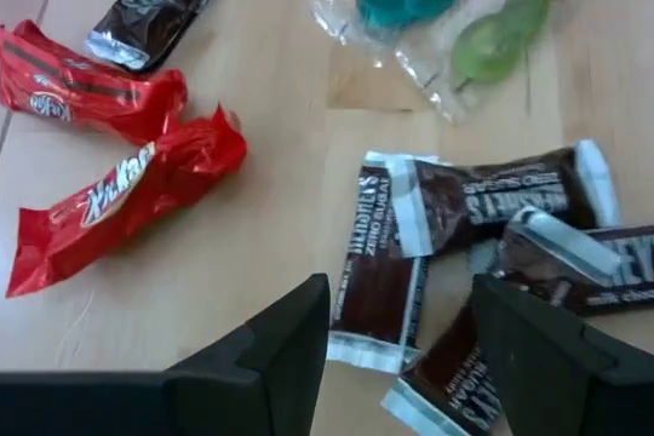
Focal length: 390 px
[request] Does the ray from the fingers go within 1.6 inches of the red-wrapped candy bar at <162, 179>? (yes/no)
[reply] no
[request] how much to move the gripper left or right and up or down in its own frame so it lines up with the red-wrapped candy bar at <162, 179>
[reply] Move the gripper 77 millimetres to the left and 25 millimetres up.
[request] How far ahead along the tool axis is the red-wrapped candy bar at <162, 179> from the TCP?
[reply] 28 millimetres more.
